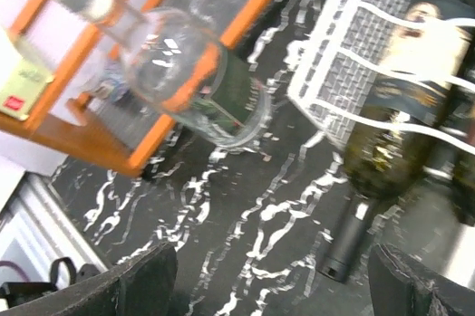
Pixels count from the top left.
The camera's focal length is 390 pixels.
How far does the arm still need to advance before the fingertips are even with the rack at (88, 142)?
28.1 centimetres

How far sideways must you move the gripper to be aligned with the rack at (88, 142)?
23.5 centimetres left

Teleop check — nudging the hand 40 centimetres forward, would it still be short of the wine bottle at (427, 52)?
No

Project the fingertip-to-labelled bottle at (192, 80) vector onto the approach axis: how long is it?
23.3 centimetres

